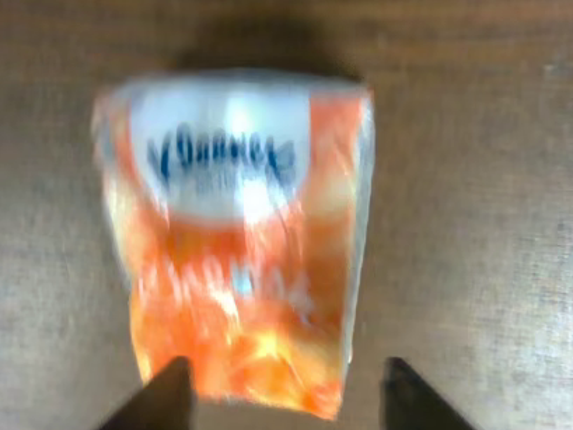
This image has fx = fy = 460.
For a straight-on approach to the packet, what lateral and vertical repositioning does the gripper need first? left 0.009 m, up 0.048 m
Distance from the jaw tips to the packet along the approach axis? approximately 0.008 m
